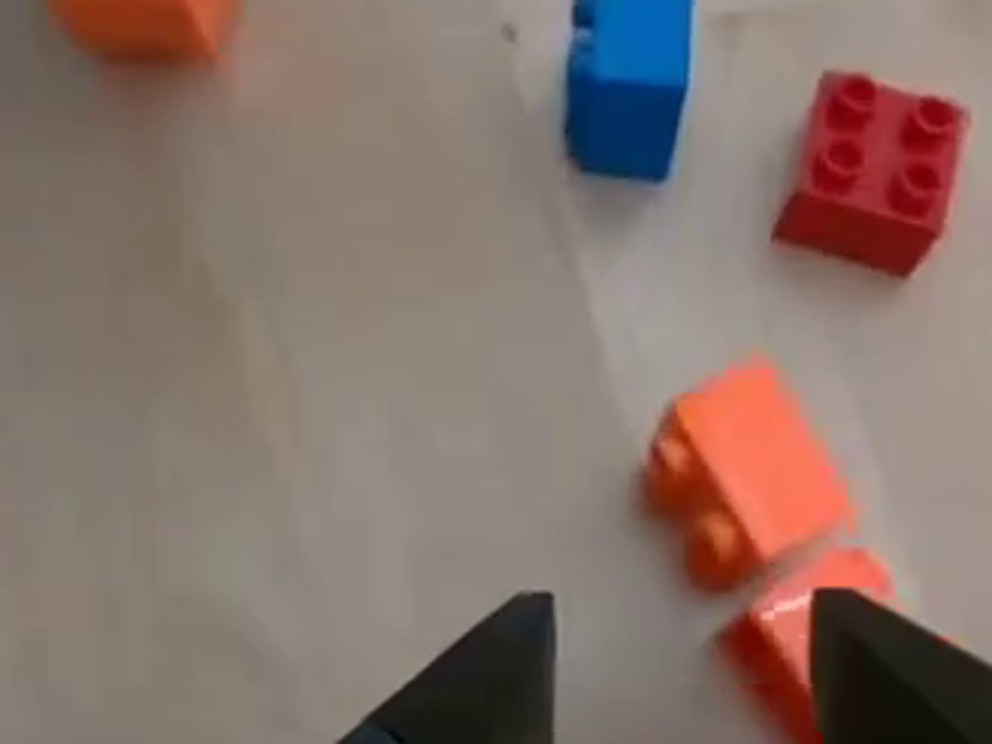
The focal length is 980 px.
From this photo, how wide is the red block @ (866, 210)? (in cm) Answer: 3.1 cm
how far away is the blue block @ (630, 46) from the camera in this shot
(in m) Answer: 0.190 m
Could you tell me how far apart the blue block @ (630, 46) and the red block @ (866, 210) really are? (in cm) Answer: 5.7 cm
